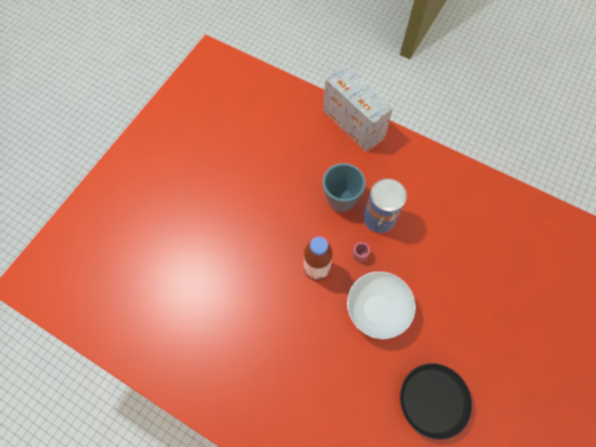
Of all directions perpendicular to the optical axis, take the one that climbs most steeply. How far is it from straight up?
68°
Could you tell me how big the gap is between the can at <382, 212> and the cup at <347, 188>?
15 mm
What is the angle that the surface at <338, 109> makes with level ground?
90°
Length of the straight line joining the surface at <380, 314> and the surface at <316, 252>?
202 mm
